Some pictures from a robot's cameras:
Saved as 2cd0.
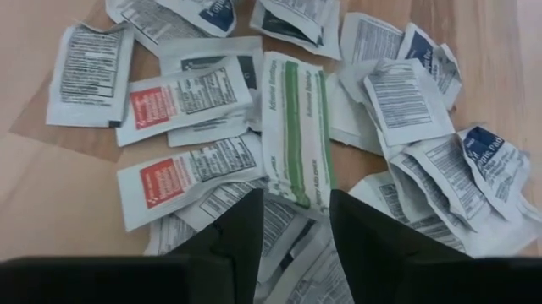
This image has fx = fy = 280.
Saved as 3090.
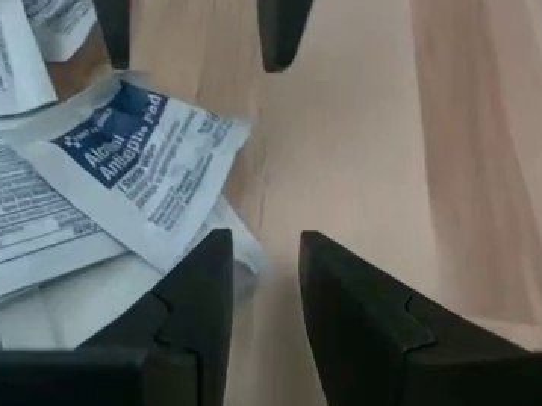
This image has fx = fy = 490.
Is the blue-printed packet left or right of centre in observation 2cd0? right
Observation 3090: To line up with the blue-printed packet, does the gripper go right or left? left
